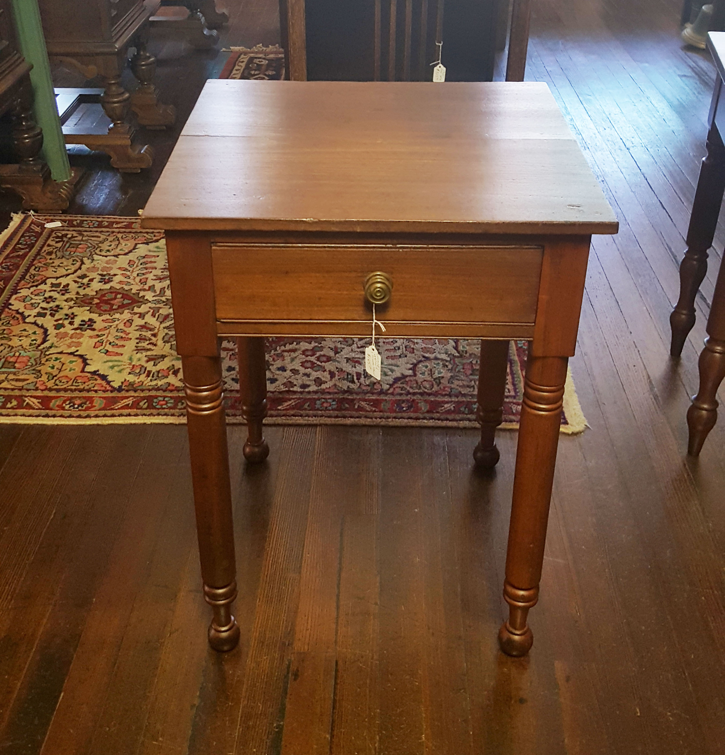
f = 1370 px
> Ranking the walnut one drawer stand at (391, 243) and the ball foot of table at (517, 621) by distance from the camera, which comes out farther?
The ball foot of table.
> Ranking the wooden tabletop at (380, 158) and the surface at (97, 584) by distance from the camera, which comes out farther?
The surface at (97, 584).
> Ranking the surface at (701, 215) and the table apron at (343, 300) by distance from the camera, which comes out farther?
The surface at (701, 215).
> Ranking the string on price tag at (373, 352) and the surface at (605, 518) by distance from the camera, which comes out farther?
The surface at (605, 518).
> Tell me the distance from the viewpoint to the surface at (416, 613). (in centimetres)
195.1 cm.
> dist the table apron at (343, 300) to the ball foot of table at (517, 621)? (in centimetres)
53.9 cm.
